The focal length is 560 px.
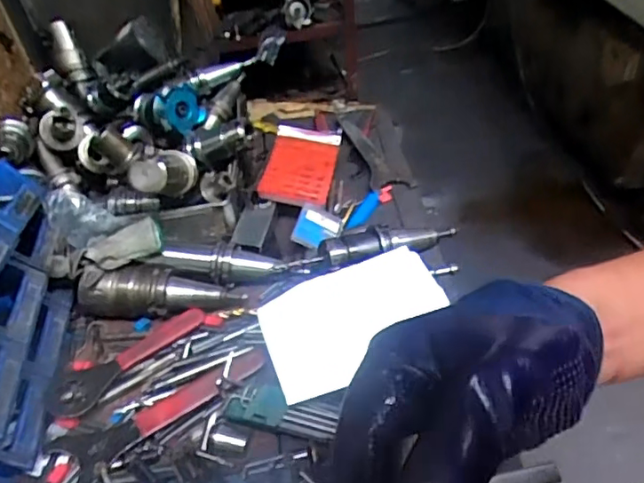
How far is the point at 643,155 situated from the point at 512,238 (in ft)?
1.502

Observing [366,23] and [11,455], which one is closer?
[11,455]

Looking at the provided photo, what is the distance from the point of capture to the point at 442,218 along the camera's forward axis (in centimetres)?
196.1

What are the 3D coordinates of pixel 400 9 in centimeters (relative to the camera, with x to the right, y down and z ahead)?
(37.2, -110.6, 268.5)

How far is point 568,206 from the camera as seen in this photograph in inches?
70.52

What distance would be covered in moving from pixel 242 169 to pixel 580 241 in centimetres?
126.9

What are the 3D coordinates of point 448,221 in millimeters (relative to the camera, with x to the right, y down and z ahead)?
(447, -71, 2000)

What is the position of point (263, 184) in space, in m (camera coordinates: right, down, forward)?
(-0.084, -0.082, 0.809)

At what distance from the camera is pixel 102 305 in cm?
70.1

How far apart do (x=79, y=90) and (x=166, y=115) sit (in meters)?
0.235

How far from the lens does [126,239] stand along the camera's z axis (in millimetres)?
704

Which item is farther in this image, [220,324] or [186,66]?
[186,66]

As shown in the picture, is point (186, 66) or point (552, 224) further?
point (552, 224)

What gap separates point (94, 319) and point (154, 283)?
0.294 ft

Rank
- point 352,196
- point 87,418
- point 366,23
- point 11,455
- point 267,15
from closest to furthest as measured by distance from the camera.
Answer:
point 11,455 < point 87,418 < point 352,196 < point 267,15 < point 366,23

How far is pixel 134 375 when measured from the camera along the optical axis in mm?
650

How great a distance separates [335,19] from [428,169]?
21.04 inches

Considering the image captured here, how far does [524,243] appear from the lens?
1680 mm

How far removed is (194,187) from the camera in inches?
30.33

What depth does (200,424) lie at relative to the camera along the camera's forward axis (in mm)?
607

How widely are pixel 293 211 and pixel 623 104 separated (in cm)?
118.1

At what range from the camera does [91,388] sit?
0.629 meters

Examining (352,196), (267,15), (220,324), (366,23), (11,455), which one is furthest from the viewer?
(366,23)
